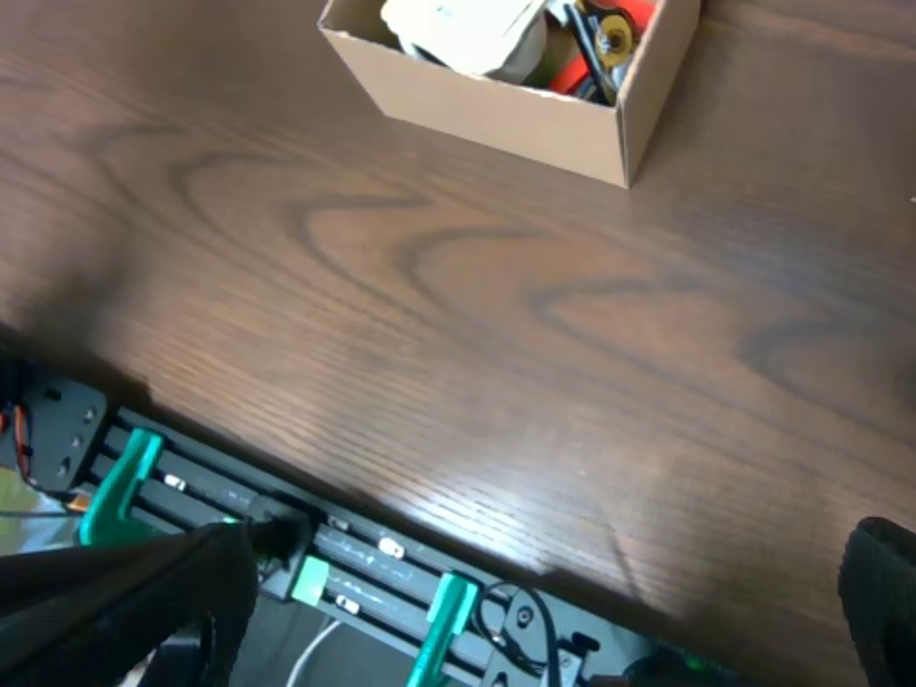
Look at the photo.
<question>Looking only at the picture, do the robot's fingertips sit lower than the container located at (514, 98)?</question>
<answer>yes</answer>
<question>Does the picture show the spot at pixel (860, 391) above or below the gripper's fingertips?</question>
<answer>above</answer>
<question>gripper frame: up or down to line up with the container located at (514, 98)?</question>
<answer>up</answer>
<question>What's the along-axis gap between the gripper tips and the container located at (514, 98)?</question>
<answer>11.9 in</answer>
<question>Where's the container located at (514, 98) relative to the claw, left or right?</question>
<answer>left</answer>
